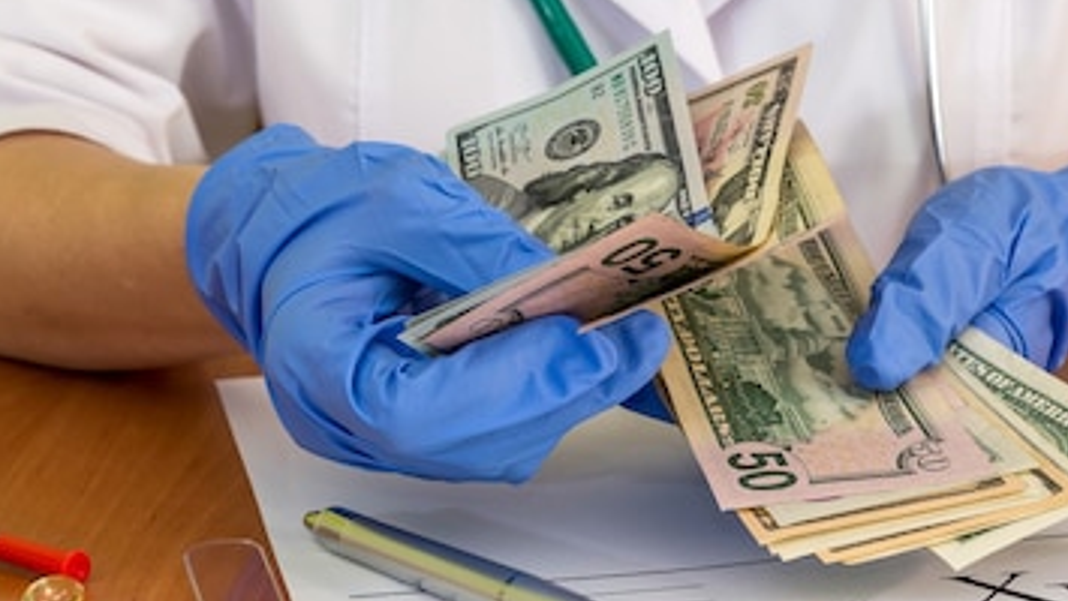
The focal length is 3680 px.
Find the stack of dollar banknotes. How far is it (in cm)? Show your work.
Location: (771, 320)
Edges: (494, 115), (1054, 524)
Size in the image = √((1054 − 494)² + (524 − 115)²) = 693 px
Physical size ≈ 21.9 cm
Depth = focal length × physical size / size in the image = 3680 × 21.9 / 693 = 116.3 cm
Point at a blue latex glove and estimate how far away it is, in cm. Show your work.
Location: (356, 295)
Edges: (200, 187), (579, 422)
Size in the image = √((579 − 200)² + (422 − 187)²) = 446 px
Physical size ≈ 14.0 cm
Depth = focal length × physical size / size in the image = 3680 × 14.0 / 446 = 115.5 cm
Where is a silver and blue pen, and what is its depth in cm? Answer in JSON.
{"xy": [482, 587], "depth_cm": 107.9}
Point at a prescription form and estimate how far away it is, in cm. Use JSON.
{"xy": [699, 596], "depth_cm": 109.5}
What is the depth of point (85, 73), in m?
1.44
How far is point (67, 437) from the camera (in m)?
1.27
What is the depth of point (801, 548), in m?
1.08
